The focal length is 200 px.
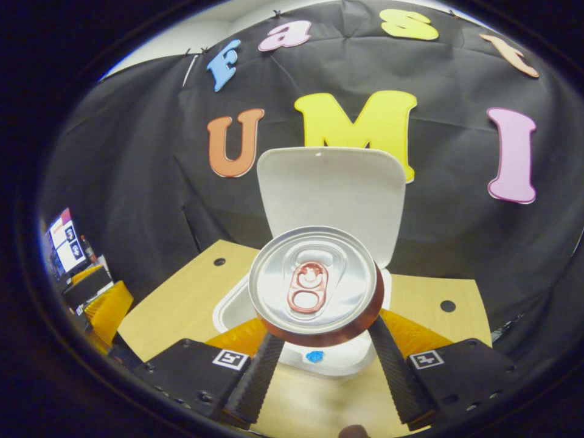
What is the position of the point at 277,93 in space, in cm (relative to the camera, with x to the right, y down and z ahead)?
(-7.3, -48.2, 54.8)

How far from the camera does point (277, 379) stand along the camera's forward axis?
0.973ft

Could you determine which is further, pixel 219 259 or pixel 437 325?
pixel 219 259

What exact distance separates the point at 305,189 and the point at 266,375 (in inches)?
8.37

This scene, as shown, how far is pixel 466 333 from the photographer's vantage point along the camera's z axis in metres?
0.271

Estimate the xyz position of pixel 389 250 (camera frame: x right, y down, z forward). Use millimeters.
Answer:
(125, 45, 234)

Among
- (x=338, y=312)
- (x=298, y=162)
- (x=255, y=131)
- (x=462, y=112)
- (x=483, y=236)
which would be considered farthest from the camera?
(x=255, y=131)

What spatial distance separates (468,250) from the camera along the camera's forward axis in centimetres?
41.3

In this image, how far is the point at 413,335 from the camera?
0.245 feet

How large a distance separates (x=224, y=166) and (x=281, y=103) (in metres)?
0.360

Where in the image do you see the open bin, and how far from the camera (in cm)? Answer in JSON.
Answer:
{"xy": [231, 309], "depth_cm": 21.8}

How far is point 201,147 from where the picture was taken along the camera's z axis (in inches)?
29.90

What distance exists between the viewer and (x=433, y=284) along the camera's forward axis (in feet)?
1.581

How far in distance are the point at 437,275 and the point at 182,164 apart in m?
1.197

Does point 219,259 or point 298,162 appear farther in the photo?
point 219,259

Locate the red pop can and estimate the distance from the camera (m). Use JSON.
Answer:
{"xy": [313, 285], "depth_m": 0.091}

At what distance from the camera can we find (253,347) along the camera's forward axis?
81 millimetres

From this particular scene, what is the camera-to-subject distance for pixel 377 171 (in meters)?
0.188

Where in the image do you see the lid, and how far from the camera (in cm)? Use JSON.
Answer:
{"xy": [331, 193], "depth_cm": 22.6}

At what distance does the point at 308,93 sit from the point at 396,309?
0.756 meters
